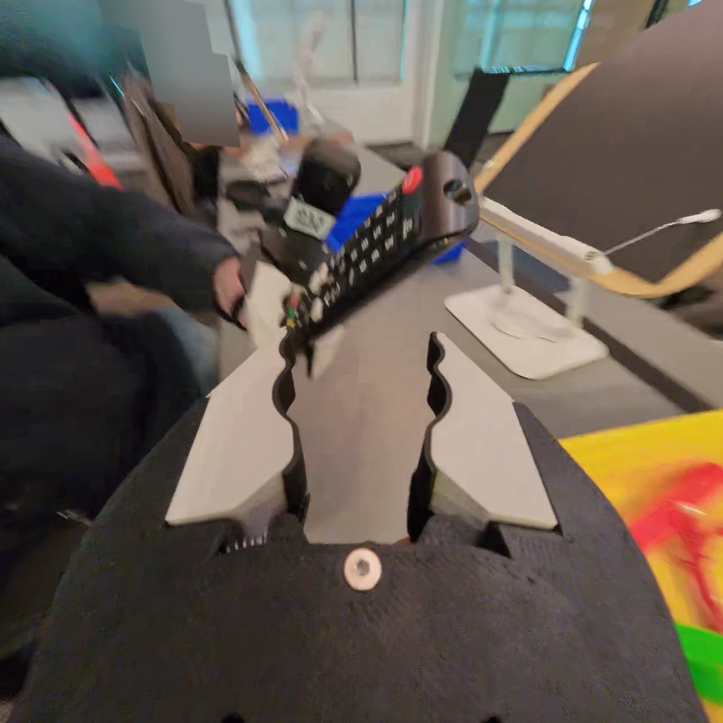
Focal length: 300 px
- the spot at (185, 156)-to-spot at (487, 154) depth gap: 2385 mm
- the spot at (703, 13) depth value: 373 mm
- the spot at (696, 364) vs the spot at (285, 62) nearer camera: The spot at (696, 364)
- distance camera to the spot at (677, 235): 293 mm
